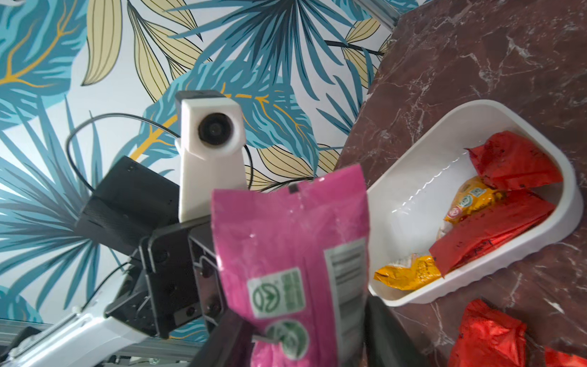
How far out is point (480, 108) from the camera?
268mm

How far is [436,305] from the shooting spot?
0.998 feet

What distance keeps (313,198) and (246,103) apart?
22.36 inches

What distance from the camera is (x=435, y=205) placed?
1.122 feet

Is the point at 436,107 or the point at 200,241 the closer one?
the point at 200,241

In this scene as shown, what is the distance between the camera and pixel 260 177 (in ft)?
2.165

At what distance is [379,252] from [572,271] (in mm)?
206

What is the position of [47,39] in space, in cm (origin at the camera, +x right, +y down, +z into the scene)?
(-46.7, -25.8, 47.1)

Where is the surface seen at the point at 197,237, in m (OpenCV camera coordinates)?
(-0.056, 0.029, 0.147)

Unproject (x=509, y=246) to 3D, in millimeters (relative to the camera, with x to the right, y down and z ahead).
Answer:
(187, 50, 202)

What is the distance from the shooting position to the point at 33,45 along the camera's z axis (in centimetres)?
46.8

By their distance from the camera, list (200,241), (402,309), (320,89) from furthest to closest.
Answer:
(320,89), (402,309), (200,241)

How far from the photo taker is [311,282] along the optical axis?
0.231ft

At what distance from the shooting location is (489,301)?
256mm

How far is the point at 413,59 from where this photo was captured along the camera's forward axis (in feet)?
1.587

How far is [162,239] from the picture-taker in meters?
0.148

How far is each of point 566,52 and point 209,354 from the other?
42.3cm

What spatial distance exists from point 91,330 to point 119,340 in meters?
0.027

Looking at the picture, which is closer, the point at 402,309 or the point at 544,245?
the point at 544,245

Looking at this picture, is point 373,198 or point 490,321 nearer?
point 490,321

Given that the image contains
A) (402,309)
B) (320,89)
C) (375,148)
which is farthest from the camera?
(320,89)

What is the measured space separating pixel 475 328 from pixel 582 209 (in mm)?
142

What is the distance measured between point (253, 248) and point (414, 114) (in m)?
0.459
